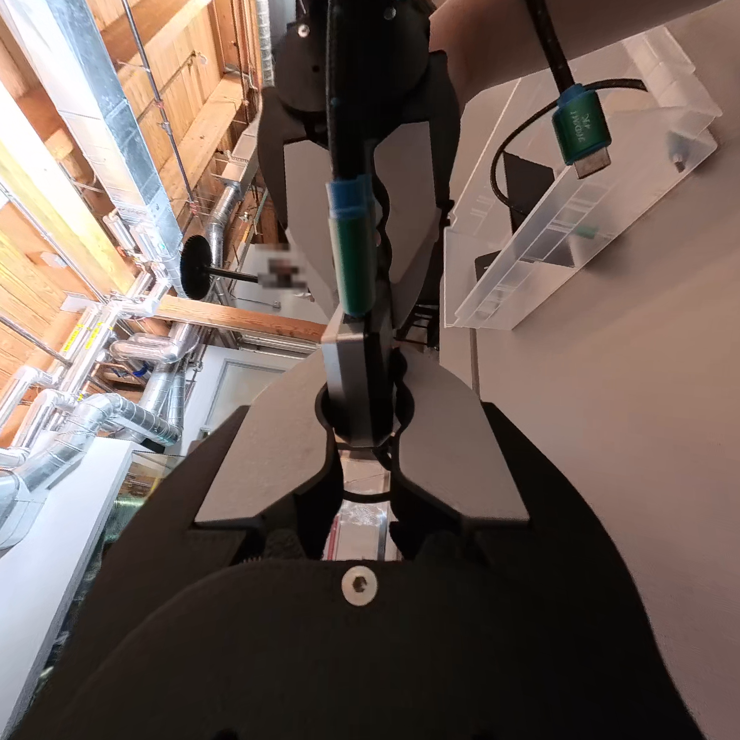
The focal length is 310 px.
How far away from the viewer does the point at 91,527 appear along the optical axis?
2204 mm

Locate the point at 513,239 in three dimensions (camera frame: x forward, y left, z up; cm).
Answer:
(31.1, -14.3, 13.1)

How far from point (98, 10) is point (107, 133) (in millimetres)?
1771

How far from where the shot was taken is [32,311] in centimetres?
257.3

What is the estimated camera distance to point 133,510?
3434 mm

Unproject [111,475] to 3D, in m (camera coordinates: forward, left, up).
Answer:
(2.362, 1.969, -0.802)

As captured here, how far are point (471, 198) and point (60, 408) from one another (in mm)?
3082

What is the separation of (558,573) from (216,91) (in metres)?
6.772

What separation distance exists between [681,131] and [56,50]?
9.176ft

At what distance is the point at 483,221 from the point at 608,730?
1.868ft

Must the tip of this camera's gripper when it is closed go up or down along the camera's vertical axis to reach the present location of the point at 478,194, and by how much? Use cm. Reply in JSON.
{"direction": "up", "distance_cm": 26.3}

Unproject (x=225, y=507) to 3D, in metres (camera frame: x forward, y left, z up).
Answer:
(0.065, 0.030, -0.029)

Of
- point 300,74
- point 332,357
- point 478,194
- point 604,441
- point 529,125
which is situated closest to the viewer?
point 332,357

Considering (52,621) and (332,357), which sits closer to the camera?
(332,357)

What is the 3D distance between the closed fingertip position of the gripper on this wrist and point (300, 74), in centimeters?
13.2

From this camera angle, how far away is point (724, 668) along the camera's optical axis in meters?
0.182

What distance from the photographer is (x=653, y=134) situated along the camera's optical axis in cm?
22.5

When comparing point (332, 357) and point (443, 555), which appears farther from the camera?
point (332, 357)

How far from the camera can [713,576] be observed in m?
0.194

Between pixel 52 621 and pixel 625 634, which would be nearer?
pixel 625 634

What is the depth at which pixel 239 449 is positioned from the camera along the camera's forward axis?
0.079m

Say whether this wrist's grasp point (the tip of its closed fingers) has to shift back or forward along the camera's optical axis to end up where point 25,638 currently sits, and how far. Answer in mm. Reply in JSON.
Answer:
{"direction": "forward", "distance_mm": 1772}

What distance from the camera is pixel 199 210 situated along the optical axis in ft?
13.448

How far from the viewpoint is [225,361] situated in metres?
4.275

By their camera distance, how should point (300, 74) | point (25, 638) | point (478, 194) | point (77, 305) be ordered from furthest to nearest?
point (77, 305), point (25, 638), point (478, 194), point (300, 74)

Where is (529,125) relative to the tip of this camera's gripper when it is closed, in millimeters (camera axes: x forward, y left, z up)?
(219, -187, 277)

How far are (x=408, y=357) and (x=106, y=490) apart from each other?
309.0cm
